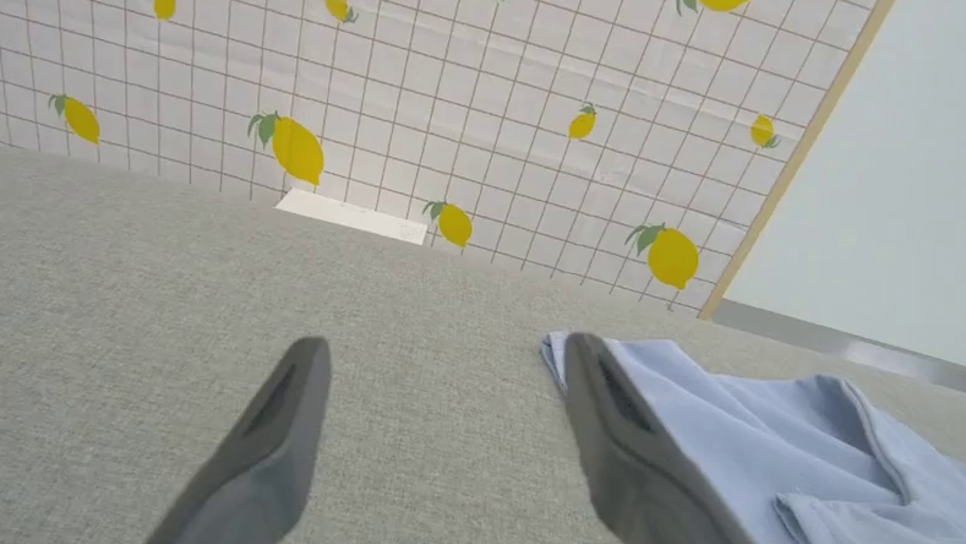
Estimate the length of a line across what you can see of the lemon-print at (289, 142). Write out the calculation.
True span ≈ 12.0 cm
Edge pixels: (260, 114), (320, 173)
Span in pixels = √((320 - 260)² + (173 - 114)²) = 84 px
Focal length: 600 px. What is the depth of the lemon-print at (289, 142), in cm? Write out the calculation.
Depth = focal length · true span / span in pixels = 600 · 12.0 / 84 = 85.7 cm
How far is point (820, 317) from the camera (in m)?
1.145
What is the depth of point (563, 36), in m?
0.772
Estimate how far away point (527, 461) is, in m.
0.249
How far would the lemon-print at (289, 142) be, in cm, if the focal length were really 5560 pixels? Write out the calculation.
Depth = focal length · true span / span in pixels = 5560 · 12.0 / 84 = 794.3 cm
